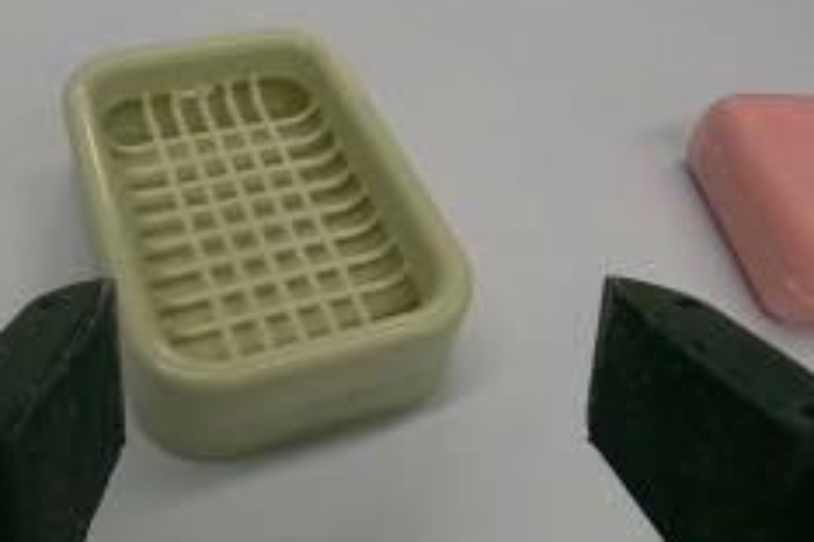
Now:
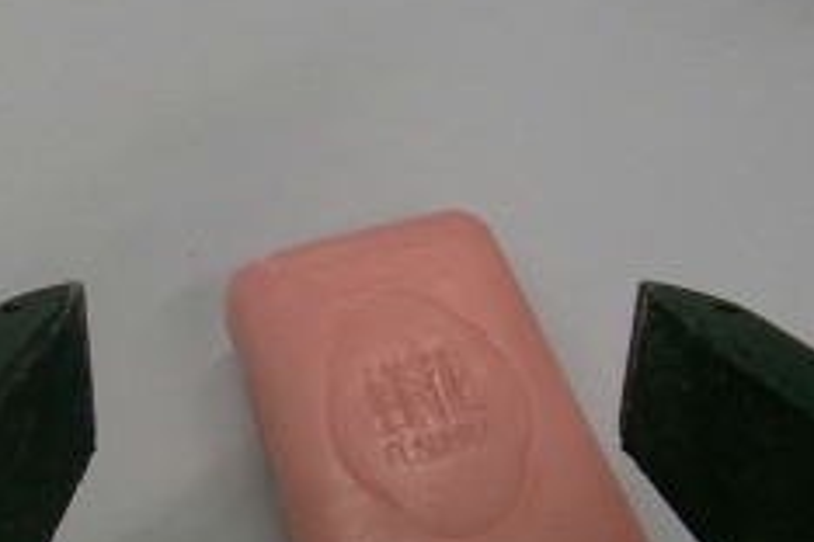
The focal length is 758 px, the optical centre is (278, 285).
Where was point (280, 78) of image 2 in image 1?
[683, 40]
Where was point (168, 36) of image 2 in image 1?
[606, 4]
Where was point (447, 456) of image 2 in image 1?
out of view
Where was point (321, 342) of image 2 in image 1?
[780, 135]
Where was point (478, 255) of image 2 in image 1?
out of view
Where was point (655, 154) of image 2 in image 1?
out of view
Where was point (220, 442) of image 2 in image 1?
[675, 203]
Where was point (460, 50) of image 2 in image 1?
[801, 50]
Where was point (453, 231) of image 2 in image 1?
out of view
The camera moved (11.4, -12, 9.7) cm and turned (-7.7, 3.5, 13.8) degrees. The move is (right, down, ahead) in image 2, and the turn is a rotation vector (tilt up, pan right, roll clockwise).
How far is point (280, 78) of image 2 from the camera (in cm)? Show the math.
Same point in image 1: (683, 40)
Lens distortion: small
Without the rotation = (683, 40) rotated by (7.7, -3.5, -13.8) degrees = (565, -158)
Disparity in x = 565 - 280 = 285 px
Pixels from centre = 565 - 278 = 287 px
Depth = (focal length * move right - pixels from centre * move ahead) / disparity = (758 * 11.4 - 287 * 9.7) / 285 = (8641.2 - 2783.9) / 285 = 5857.3 / 285 = 20.6 cm
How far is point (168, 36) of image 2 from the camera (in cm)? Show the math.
Same point in image 1: (606, 4)
Lens distortion: small
Without the rotation = (606, 4) rotated by (7.7, -3.5, -13.8) degrees = (481, -180)
Disparity in x = 481 - 168 = 313 px
Pixels from centre = 481 - 278 = 203 px
Depth = (focal length * move right - pixels from centre * move ahead) / disparity = (758 * 11.4 - 203 * 9.7) / 313 = (8641.2 - 1969.1) / 313 = 6672.1 / 313 = 21.3 cm
